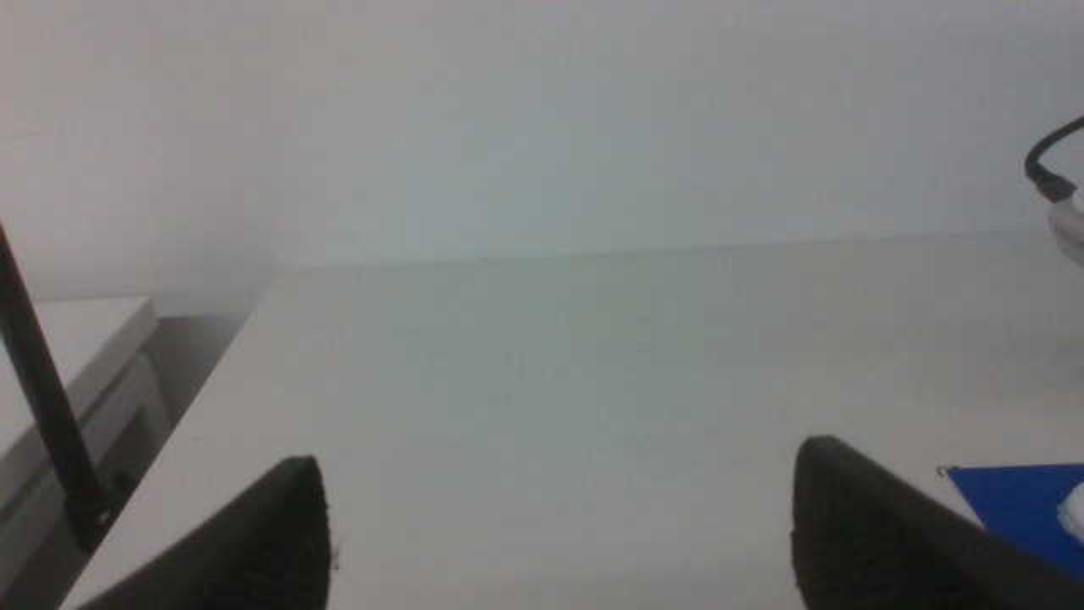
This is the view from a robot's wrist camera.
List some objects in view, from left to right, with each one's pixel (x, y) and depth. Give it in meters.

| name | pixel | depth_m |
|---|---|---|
| black metal pole | [90, 507] | 0.443 |
| white cabinet | [116, 397] | 0.563 |
| blue mat | [1018, 505] | 0.353 |

